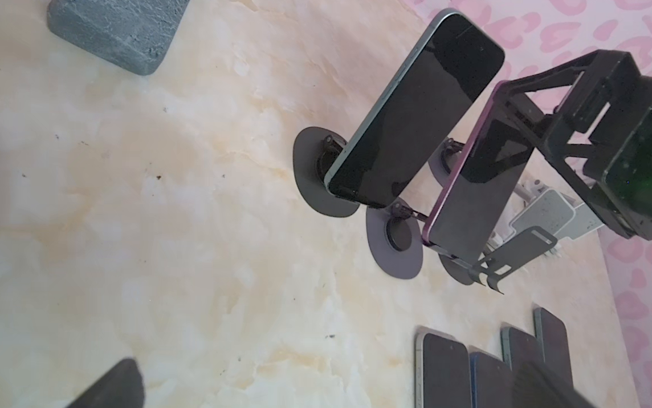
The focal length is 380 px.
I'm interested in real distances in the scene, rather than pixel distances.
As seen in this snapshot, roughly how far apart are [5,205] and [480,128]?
31.9 cm

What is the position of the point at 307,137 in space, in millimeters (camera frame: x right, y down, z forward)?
(-18, -59, 351)

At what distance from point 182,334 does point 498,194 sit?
274 mm

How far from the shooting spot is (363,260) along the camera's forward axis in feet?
1.167

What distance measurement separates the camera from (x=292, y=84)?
35.8cm

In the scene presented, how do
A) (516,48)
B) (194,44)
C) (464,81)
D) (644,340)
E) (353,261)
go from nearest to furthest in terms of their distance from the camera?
(464,81)
(194,44)
(353,261)
(516,48)
(644,340)

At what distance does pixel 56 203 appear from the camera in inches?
8.44

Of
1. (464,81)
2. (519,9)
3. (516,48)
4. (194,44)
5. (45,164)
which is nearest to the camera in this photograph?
(45,164)

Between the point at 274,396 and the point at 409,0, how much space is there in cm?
56.4

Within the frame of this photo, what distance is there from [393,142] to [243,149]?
11.8 centimetres

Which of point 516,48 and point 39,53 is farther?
point 516,48

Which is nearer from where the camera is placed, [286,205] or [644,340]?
[286,205]

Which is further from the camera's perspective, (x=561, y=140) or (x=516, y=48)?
(x=516, y=48)

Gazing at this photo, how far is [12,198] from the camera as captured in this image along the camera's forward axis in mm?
202

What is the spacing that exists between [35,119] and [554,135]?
30.9cm

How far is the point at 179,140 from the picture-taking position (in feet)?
0.885

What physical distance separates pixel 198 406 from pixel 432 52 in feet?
0.805

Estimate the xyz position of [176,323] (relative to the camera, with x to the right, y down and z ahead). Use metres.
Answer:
(-0.091, 0.066, 0.240)

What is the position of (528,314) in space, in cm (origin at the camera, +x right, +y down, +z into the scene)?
(26.7, 13.4, 52.2)

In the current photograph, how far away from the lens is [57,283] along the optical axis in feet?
0.677

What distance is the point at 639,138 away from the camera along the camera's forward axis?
0.220 metres

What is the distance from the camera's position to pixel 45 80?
0.737 ft

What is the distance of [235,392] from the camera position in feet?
0.830
